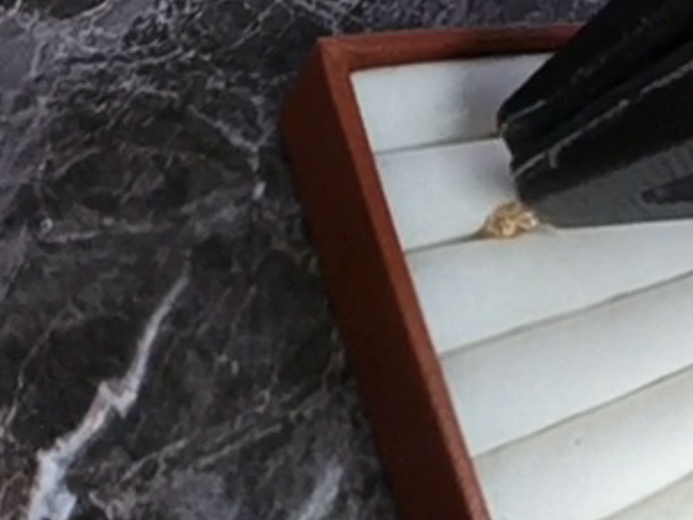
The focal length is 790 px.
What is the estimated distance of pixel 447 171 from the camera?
4.40 inches

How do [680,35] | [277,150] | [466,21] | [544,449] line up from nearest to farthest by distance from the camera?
[680,35], [544,449], [277,150], [466,21]

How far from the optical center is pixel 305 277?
120 mm

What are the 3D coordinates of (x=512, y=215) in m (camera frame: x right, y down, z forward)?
(0.024, -0.006, 0.111)

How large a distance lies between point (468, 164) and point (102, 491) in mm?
69

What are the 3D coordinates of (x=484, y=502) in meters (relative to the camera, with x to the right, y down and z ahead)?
(0.017, 0.030, 0.093)

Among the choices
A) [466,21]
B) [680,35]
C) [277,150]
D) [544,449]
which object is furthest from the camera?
[466,21]

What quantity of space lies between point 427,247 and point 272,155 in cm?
3.2

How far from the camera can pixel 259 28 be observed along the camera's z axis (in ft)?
0.428

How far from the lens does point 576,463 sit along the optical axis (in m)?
0.102

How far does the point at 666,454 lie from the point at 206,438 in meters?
0.067

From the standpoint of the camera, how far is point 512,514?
9.8 cm

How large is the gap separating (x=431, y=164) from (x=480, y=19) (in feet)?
0.163

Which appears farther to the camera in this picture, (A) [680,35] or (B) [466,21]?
(B) [466,21]

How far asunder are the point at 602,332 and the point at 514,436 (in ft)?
0.071

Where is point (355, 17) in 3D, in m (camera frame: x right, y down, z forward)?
(0.001, -0.043, 0.137)

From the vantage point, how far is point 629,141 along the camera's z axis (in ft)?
0.272

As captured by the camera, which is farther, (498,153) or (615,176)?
(498,153)

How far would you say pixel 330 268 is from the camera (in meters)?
0.116

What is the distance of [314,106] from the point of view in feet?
0.361

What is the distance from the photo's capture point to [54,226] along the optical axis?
0.110 metres

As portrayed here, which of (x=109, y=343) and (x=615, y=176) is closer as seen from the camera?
(x=615, y=176)
